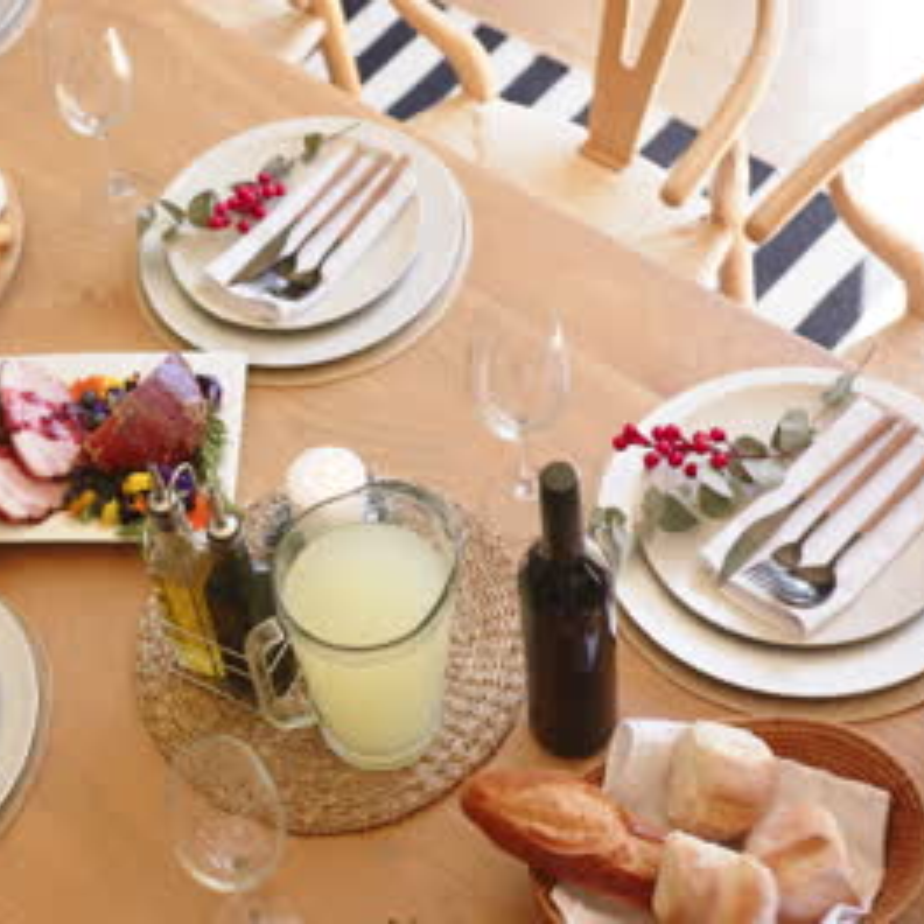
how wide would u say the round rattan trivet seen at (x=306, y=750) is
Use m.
Best guess: 0.318 meters.
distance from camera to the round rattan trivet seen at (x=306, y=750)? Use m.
Close to 2.229 meters.
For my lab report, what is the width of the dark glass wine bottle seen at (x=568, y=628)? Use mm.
69 millimeters
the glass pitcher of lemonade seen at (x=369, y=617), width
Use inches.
Looks like 6.0 inches.
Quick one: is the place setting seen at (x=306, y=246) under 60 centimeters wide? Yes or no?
yes
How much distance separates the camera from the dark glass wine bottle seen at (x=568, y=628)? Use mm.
Close to 2027 millimeters.
